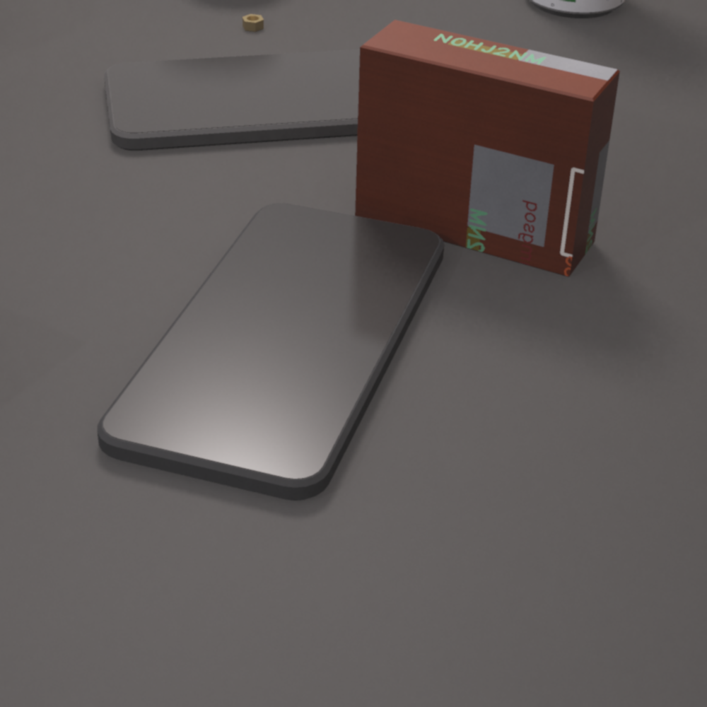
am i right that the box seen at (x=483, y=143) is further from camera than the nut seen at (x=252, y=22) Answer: No.
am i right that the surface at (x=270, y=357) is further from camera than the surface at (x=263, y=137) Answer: No.
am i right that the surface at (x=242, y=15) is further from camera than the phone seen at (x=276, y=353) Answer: Yes.
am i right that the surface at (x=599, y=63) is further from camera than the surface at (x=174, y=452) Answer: Yes.
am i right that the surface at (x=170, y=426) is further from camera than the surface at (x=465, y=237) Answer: No.
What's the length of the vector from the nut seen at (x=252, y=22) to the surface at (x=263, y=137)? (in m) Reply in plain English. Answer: About 0.119 m, straight-line.
